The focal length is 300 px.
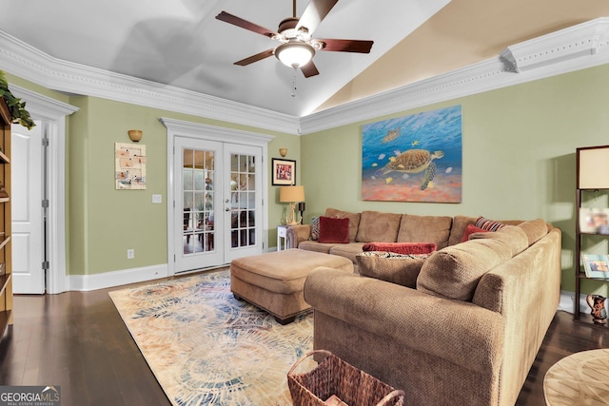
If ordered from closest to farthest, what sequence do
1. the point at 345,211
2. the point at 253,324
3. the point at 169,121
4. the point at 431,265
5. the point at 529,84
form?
the point at 431,265 < the point at 253,324 < the point at 529,84 < the point at 169,121 < the point at 345,211

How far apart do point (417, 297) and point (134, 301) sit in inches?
120

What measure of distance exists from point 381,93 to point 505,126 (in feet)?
5.58

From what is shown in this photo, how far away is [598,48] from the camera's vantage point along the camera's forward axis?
2.75 m

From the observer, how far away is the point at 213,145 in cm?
476

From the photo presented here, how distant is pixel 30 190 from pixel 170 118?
1.84 metres

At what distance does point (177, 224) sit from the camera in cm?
439

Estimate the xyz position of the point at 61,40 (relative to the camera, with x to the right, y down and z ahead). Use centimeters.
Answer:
(-256, -171, 313)

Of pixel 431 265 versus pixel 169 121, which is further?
pixel 169 121

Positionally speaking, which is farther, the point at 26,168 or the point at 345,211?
the point at 345,211

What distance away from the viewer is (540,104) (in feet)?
10.3

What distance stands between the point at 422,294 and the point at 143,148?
3.99m

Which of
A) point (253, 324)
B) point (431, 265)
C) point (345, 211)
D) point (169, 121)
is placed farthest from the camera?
point (345, 211)

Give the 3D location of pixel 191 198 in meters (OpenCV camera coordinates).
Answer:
(-1.72, -0.07, 4.55)

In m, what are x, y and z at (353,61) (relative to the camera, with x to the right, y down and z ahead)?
(0.73, -2.10, 4.42)

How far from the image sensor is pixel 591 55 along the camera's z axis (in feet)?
9.32

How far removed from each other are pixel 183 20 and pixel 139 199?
7.57ft

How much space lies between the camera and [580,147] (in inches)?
109

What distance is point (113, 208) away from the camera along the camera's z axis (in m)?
3.87

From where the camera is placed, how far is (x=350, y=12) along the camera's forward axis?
355 centimetres

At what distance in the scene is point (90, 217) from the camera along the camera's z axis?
369 cm

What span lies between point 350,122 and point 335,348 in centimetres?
394

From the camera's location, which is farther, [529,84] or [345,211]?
[345,211]
